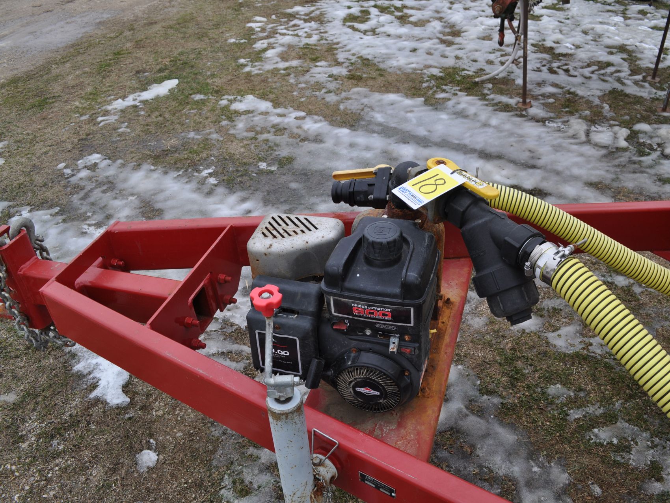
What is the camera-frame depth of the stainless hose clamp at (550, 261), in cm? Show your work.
Edge pixels: (587, 238), (548, 284)
Real size parallel to the image plane ≈ 13.2 cm
Size in pixels = √((587 − 548)² + (284 − 238)²) = 60 px
Focal length ≈ 540 px
Distance from the camera = focal length × real size ÷ size in pixels = 540 × 13.2 ÷ 60 = 118.8 cm
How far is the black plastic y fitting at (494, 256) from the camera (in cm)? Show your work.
Edge pixels: (461, 188), (516, 324)
Real size parallel to the image plane ≈ 33.9 cm
Size in pixels = √((516 − 461)² + (324 − 188)²) = 147 px
Distance from the camera = focal length × real size ÷ size in pixels = 540 × 33.9 ÷ 147 = 124.5 cm
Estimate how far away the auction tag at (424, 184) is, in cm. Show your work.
Edge pixels: (391, 191), (466, 179)
Real size parallel to the image plane ≈ 18.4 cm
Size in pixels = √((466 − 391)² + (191 − 179)²) = 76 px
Distance from the camera = focal length × real size ÷ size in pixels = 540 × 18.4 ÷ 76 = 130.7 cm
